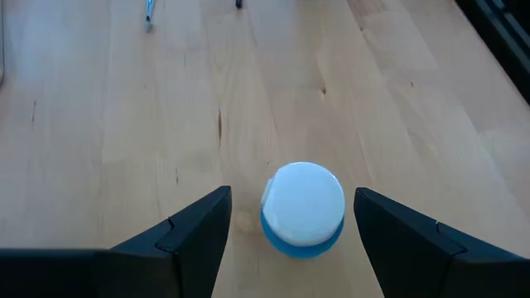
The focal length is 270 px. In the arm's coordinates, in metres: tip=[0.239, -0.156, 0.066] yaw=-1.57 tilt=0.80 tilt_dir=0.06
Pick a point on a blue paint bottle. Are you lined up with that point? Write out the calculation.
Blue paint bottle: at (301, 208)
Where the gripper would land, going straight down: (292, 198)
Offset right in the picture ≈ 0.003 m
Offset up in the picture ≈ -0.009 m
Picture right, in the arm's axes = (cos(yaw), sin(yaw)) = (cos(-1.57), sin(-1.57)) = (0.001, -1.000)
Picture up, in the arm's axes = (-sin(yaw), cos(yaw)) = (1.000, 0.001)
Move = offset right × picture right + offset up × picture up = 0.003 × (0.001, -1.000) + (-0.009) × (1.000, 0.001) = (-0.009, -0.003) m
New position = tip + move = (0.239, -0.156) + (-0.009, -0.003) = (0.230, -0.159) m
Length of the move = √((-0.009)² + (-0.003)²) = 0.009 m
Lined up (within 0.02 m)? 0.009 < 0.02, so yes
